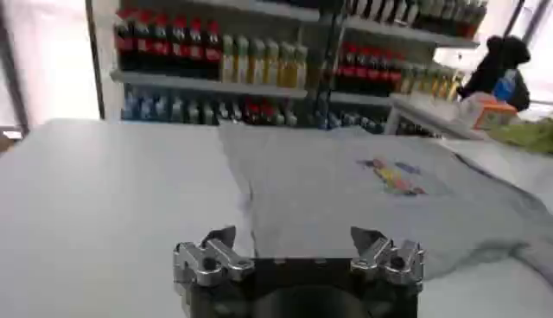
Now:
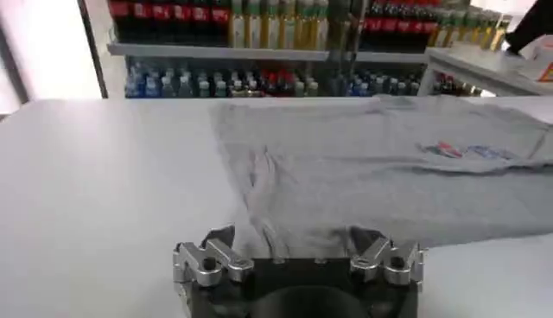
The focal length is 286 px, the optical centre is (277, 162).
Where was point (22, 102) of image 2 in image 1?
[20, 116]
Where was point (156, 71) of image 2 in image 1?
[151, 97]
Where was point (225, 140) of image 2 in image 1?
[202, 156]
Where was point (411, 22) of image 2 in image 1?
[379, 72]
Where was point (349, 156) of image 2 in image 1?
[294, 173]
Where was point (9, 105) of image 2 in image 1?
[6, 119]
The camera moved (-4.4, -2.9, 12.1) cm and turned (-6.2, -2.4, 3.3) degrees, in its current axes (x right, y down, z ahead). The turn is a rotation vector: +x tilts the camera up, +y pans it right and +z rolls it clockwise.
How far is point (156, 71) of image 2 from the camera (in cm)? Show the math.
In image 1: (151, 97)
Lens distortion: small
Corrected for the turn = (151, 97) rotated by (6.2, 2.4, -3.3) degrees = (157, 72)
Disparity in x = 157 - 156 = 1 px, too small to triangulate
Depth by eye ≈ 127.2 cm
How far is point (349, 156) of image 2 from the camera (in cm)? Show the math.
In image 1: (294, 173)
Lens distortion: small
Corrected for the turn = (294, 173) rotated by (6.2, 2.4, -3.3) degrees = (306, 141)
Disparity in x = 306 - 349 = -43 px
Pixels from centre = 306 - 277 = 29 px
Depth = (focal length × move right - pixels from centre × move ahead) / disparity = (286 × (-4.4) - 29 × 12.1) / (-43) = (-1258.4 - 350.9) / (-43) = -1609.3 / (-43) = 37.4 cm
